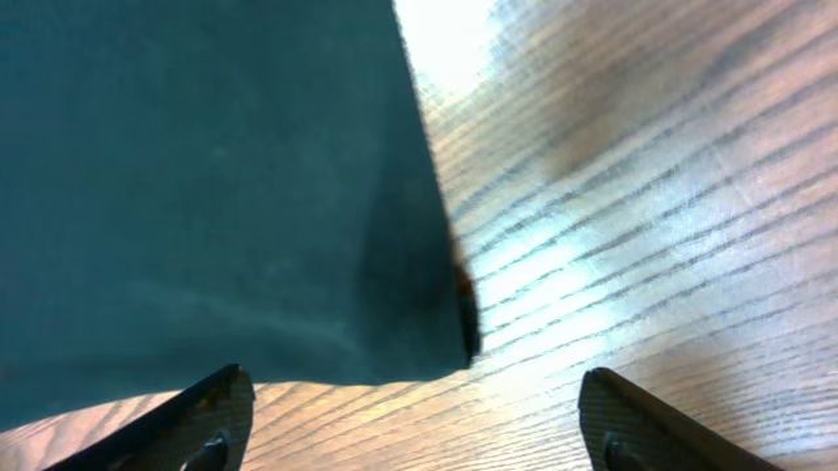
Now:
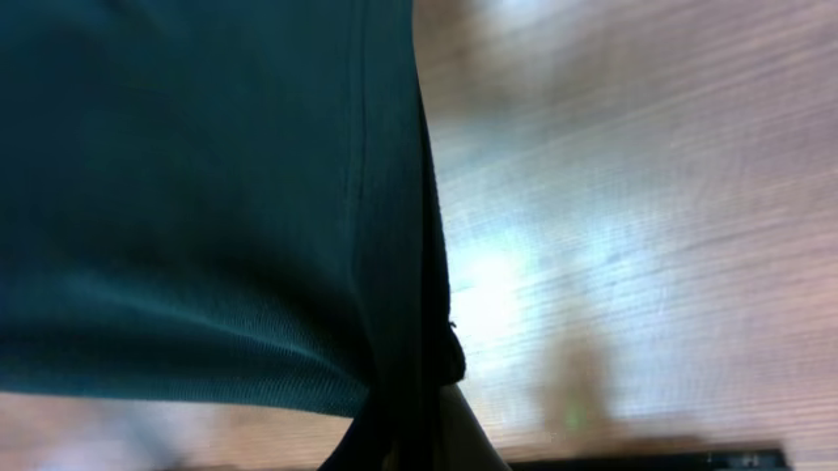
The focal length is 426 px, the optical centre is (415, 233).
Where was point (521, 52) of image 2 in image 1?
out of view
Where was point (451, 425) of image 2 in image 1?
on the gripper
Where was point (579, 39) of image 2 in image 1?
out of view
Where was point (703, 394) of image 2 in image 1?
out of view
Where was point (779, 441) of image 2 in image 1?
out of view
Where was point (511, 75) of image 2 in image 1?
out of view
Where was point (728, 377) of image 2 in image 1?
out of view
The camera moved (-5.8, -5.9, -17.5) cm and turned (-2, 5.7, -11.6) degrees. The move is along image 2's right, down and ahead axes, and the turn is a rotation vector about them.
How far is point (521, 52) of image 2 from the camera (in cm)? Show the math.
Same point in image 1: out of view, so can't triangulate
Depth by eye ≈ 23.7 cm
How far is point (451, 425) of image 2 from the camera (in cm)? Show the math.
Same point in image 1: it moves with the camera, so can't triangulate
Depth by eye ≈ 6.5 cm
